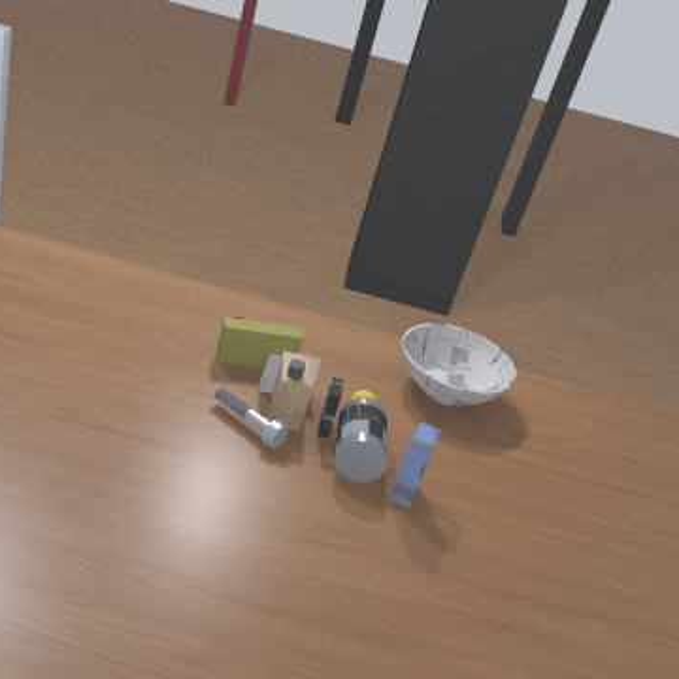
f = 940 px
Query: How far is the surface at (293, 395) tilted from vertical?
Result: About 0°.
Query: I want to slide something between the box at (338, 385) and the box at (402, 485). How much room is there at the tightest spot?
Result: About 94 mm.
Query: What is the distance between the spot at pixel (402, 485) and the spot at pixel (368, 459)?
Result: About 46 mm.
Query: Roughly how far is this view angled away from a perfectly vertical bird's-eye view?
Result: About 59°.
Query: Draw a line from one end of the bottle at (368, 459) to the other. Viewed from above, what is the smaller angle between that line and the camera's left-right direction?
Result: About 87°.
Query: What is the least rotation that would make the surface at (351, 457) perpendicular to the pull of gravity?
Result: About 90°.
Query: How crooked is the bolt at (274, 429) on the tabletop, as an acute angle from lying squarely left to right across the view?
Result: About 38°.
